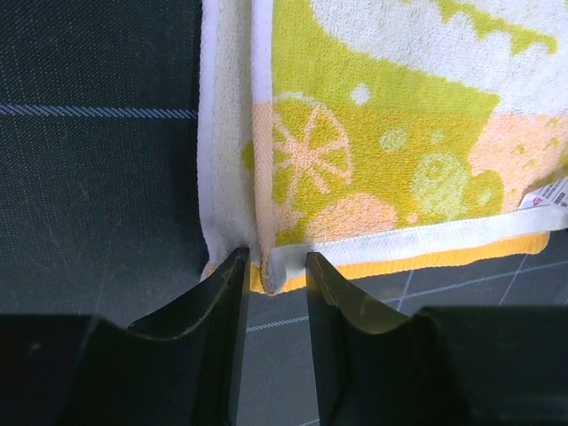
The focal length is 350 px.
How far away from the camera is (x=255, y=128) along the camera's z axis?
0.394 feet

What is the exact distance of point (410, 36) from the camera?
0.127m

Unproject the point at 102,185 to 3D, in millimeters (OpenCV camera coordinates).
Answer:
(-62, -10, 118)

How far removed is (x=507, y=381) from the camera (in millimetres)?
31

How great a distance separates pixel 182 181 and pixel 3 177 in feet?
0.175

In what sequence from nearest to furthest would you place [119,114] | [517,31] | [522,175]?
[119,114] < [517,31] < [522,175]

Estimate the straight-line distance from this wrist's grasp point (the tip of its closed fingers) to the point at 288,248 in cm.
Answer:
0.6

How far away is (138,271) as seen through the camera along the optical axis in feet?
0.455

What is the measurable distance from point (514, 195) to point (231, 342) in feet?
0.591

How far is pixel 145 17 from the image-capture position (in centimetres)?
10.0

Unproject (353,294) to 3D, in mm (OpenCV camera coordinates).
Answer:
(19, 21, 94)

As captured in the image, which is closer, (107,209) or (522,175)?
(107,209)

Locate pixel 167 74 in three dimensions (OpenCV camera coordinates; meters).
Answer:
(-0.037, -0.044, 0.109)

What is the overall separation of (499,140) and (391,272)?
84 mm

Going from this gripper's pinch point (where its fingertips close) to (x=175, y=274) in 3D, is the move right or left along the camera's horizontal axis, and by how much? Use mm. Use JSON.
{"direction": "left", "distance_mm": 43}

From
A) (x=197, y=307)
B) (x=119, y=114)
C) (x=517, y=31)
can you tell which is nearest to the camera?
(x=197, y=307)

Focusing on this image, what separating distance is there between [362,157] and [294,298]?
0.081 meters

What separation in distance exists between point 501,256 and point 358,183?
15.7 cm

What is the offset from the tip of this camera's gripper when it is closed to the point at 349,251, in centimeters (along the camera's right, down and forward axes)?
(3.4, -0.1, 1.4)

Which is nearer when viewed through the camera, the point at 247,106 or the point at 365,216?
the point at 247,106

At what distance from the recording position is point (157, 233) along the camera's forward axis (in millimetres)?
134

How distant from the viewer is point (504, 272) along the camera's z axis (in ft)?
0.826

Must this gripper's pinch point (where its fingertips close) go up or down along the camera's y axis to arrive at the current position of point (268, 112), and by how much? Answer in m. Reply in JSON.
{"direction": "up", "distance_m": 0.053}

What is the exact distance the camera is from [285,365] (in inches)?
8.08

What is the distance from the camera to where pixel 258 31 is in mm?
107

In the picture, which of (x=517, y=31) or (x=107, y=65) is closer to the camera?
(x=107, y=65)
